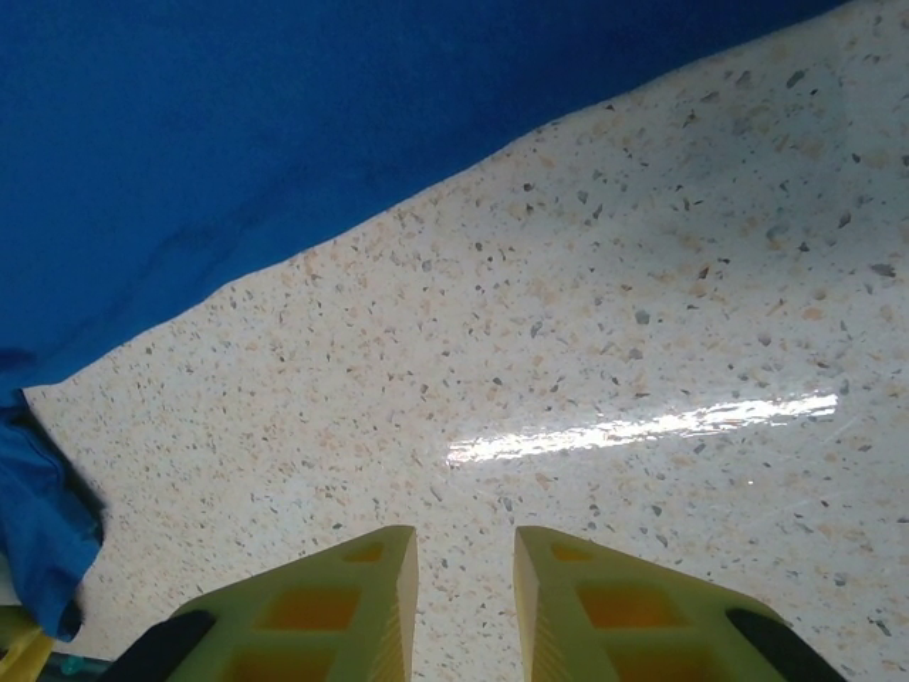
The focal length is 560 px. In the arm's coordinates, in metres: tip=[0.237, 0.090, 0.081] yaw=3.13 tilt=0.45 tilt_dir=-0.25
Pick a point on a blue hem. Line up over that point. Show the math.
Blue hem: at (286, 128)
Spot straight below the gripper: (576, 386)
Error right in the picture ≈ -0.089 m
Error up in the picture ≈ 0.069 m
Picture right, in the arm's axes = (cos(yaw), sin(yaw)) = (cos(3.13), sin(3.13)) = (-1.000, 0.012)
Picture up, in the arm's axes = (-sin(yaw), cos(yaw)) = (-0.012, -1.000)
Move = error right × picture right + error up × picture up = -0.089 × (-1.000, 0.012) + 0.069 × (-0.012, -1.000) = (0.088, -0.070) m
New position = tip + move = (0.237, 0.090) + (0.088, -0.070) = (0.325, 0.020) m
Length of the move = √(0.088² + (-0.070)²) = 0.112 m
Already lined up (within 0.02 m)? 0.112 ≥ 0.02, so no
